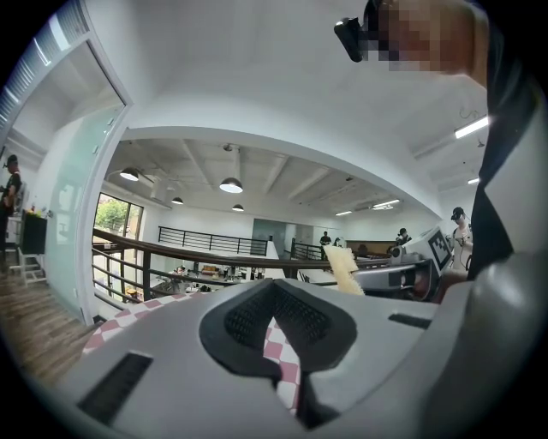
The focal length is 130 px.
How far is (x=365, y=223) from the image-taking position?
19.146 ft

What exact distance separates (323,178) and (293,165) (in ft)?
3.999

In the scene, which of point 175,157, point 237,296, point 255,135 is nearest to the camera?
point 237,296

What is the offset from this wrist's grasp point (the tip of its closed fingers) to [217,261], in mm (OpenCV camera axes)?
(-448, 318, 856)

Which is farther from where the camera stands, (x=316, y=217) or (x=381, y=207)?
(x=316, y=217)

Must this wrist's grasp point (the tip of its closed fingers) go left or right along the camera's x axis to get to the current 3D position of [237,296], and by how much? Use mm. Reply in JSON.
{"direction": "left", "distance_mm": 30}

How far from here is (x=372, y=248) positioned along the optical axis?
5.313 m

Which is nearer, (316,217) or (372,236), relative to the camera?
(372,236)

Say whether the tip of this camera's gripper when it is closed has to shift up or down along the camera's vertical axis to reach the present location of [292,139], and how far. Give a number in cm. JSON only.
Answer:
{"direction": "up", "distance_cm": 83.3}

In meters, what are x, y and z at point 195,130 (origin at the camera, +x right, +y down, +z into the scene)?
(-0.762, -0.851, 1.033)

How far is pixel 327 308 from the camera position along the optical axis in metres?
0.057

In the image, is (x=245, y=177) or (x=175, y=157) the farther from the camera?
(x=245, y=177)

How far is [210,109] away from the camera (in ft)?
3.449

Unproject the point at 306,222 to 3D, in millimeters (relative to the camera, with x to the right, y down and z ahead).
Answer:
(1923, 353, 6994)

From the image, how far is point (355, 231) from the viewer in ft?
20.537

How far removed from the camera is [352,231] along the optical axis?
21.221 ft

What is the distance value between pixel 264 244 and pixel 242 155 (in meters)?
4.284

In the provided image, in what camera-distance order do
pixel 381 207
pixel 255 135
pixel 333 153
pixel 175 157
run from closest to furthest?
pixel 255 135
pixel 333 153
pixel 175 157
pixel 381 207

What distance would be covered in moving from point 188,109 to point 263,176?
14.063 feet

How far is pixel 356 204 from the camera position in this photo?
5.760 metres

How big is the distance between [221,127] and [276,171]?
11.966 ft

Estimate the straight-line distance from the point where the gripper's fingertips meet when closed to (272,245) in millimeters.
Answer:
5871

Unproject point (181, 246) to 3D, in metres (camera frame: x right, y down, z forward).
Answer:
(-4.440, 1.497, 5.499)

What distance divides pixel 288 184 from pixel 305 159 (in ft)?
14.430

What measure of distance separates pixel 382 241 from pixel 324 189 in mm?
3739

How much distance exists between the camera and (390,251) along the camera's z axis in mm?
4432

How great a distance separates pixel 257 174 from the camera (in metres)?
5.072
